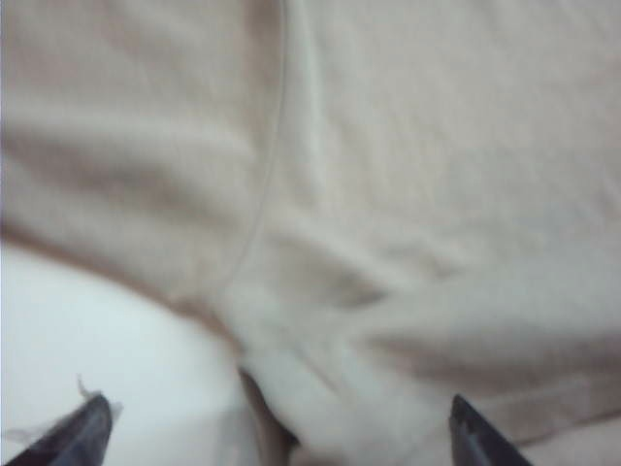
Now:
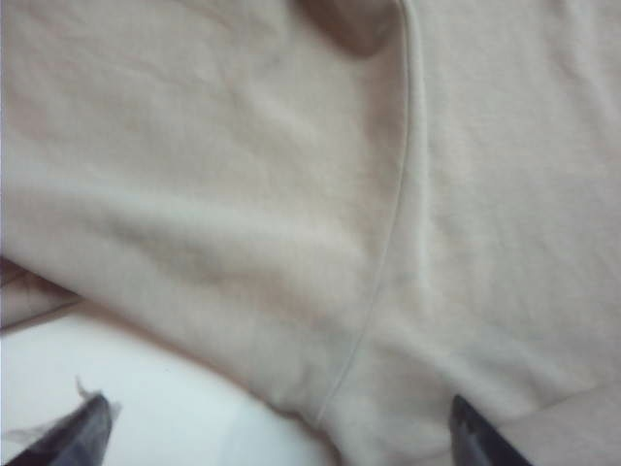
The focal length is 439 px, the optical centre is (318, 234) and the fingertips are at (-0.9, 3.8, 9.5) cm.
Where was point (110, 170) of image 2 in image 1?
out of view
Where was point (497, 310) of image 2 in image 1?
[395, 198]
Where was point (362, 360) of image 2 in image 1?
[254, 253]
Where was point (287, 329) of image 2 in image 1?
[181, 229]
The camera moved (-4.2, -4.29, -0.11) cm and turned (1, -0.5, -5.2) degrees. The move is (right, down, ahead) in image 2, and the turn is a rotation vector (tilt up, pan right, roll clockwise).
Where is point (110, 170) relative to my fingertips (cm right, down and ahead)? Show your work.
Same point in image 1: out of view, so can't triangulate
Depth ~ 17.6 cm
Right of the camera = (x - centre x) * depth / focal length = (110 - 318) * 17.6 / 439 = -8.3 cm
Down from the camera = (y - centre y) * depth / focal length = (170 - 234) * 17.6 / 439 = -2.6 cm
From the fingertips = (right, down, depth) - fingertips = (-8.3, -2.6, 17.6) - (-0.9, 3.8, 9.5) = (-7.4, -6.4, 8.1) cm
If I closed now, would that point be between the fingertips? no
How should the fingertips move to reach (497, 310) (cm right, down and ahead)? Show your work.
Same point in image 1: (395, 198)
Lens distortion: small
With the camera's turn undone = (395, 198) rotated by (-1, 0.5, 5.2) degrees = (401, 213)
Disparity in y = 213 - 310 = -97 px
Pixels from centre = 213 - 234 = -21 px
Depth = (focal length * move down - pixels from centre * move ahead) / disparity = (439 * (-4.29) - (-21) * (-0.11)) / (-97) = (-1883.31 - 2.31) / (-97) = -1885.62 / (-97) = 19.4 cm
Right of the camera = (x - centre x) * depth / focal length = (497 - 318) * 19.4 / 439 = 7.9 cm
Down from the camera = (y - centre y) * depth / focal length = (310 - 234) * 19.4 / 439 = 3.4 cm
From the fingertips = (right, down, depth) - fingertips = (7.9, 3.4, 19.4) - (-0.9, 3.8, 9.5) = (8.8, -0.4, 9.9) cm
If I closed now, would that point be between the fingertips? no
